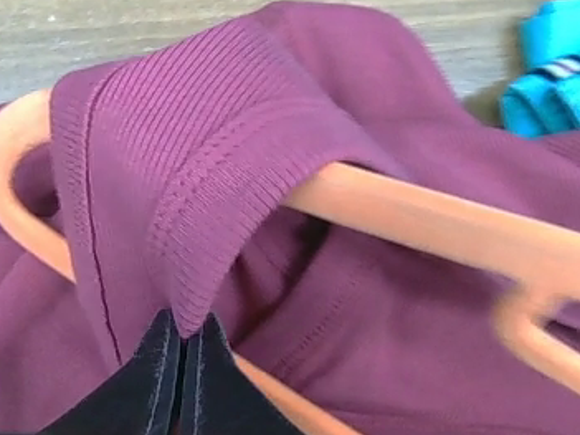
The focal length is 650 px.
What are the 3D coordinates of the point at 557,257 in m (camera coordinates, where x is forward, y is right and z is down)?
(0.112, 0.044, 0.007)

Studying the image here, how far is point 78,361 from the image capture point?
18.2 centimetres

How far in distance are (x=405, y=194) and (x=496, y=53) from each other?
17.4cm

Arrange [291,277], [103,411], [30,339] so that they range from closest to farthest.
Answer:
[103,411] → [30,339] → [291,277]

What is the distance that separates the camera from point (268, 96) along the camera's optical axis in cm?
13.5

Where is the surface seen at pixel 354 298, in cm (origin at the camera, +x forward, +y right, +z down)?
(21.0, 2.0, 2.6)

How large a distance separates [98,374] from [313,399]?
70mm

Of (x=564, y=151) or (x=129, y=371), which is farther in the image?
(x=564, y=151)

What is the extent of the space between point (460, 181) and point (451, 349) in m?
0.056

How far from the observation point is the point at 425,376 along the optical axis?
21.8 centimetres

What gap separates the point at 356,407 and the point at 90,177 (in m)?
0.122

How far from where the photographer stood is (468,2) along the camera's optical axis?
0.270m

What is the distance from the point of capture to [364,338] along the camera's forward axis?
0.213 metres

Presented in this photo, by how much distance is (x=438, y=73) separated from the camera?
24.5 centimetres

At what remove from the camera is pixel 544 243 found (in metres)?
0.113

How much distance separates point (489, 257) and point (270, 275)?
0.323ft

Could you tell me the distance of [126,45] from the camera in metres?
0.241

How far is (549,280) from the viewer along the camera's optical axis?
11.5cm

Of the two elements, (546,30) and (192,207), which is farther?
(546,30)

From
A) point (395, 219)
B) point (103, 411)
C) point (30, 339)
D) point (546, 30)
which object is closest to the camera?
point (103, 411)

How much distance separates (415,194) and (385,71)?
0.410ft

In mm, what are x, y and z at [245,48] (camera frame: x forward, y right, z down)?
(140, -10, -36)

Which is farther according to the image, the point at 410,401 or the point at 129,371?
the point at 410,401
